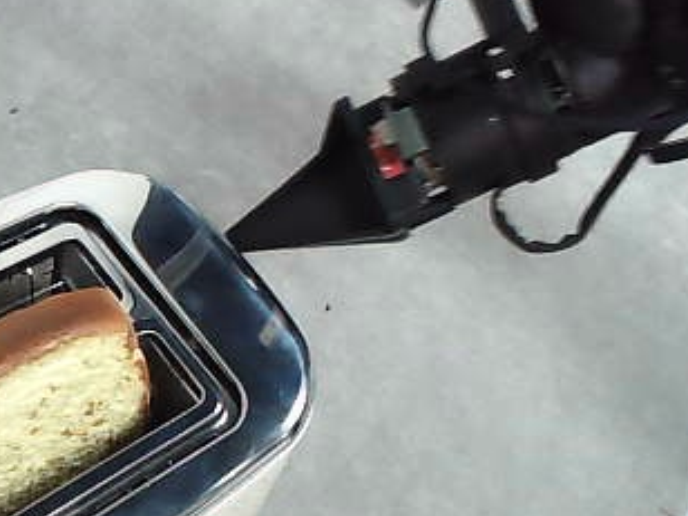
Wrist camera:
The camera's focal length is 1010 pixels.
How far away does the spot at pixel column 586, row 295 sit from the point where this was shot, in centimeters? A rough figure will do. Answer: Somewhere near 72 centimeters.
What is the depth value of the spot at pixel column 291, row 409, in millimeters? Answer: 386 millimeters from the camera.
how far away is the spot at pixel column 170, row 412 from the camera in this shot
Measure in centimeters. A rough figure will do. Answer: Somewhere near 39 centimeters.
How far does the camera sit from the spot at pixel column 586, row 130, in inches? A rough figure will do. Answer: Roughly 17 inches.
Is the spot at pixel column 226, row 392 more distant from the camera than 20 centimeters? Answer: yes
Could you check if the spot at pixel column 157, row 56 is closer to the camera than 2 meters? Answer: yes
